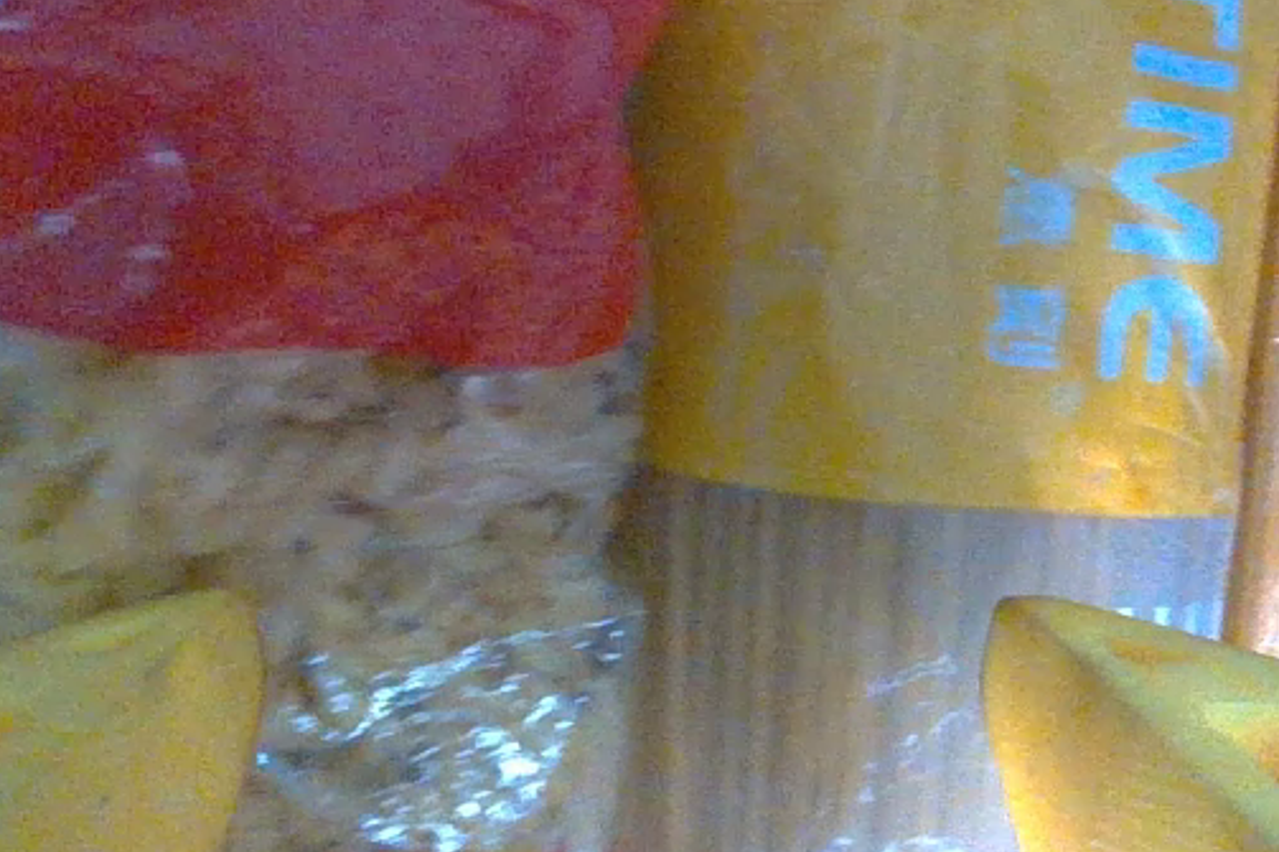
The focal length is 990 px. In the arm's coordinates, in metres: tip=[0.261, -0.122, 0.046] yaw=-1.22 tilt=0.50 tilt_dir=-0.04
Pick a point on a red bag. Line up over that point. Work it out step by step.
Red bag: pixel (247, 6)
Spot straight below the gripper: (597, 613)
Error right in the image ≈ -0.032 m
Error up in the image ≈ 0.055 m
Image right, in the arm's axes = (cos(yaw), sin(yaw)) = (cos(-1.22), sin(-1.22)) = (0.344, -0.939)
Image up, in the arm's axes = (-sin(yaw), cos(yaw)) = (0.939, 0.344)
Move = error right × image right + error up × image up = -0.032 × (0.344, -0.939) + 0.055 × (0.939, 0.344) = (0.041, 0.049) m
Goal = tip + move = (0.261, -0.122) + (0.041, 0.049) = (0.302, -0.073) m
Length of the move = √(0.041² + 0.049²) = 0.064 m
Lined up before the move (within 0.02 m)? 0.064 ≥ 0.02, so no
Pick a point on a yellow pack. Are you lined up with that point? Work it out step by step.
Yellow pack: pixel (959, 108)
Spot straight below the gripper: (597, 613)
Error right in the image ≈ 0.039 m
Error up in the image ≈ 0.053 m
Image right, in the arm's axes = (cos(yaw), sin(yaw)) = (cos(-1.22), sin(-1.22)) = (0.344, -0.939)
Image up, in the arm's axes = (-sin(yaw), cos(yaw)) = (0.939, 0.344)
Move = error right × image right + error up × image up = 0.039 × (0.344, -0.939) + 0.053 × (0.939, 0.344) = (0.063, -0.018) m
Goal = tip + move = (0.261, -0.122) + (0.063, -0.018) = (0.324, -0.140) m
Length of the move = √(0.063² + (-0.018)²) = 0.066 m
Lined up (within 0.02 m)? 0.066 ≥ 0.02, so no
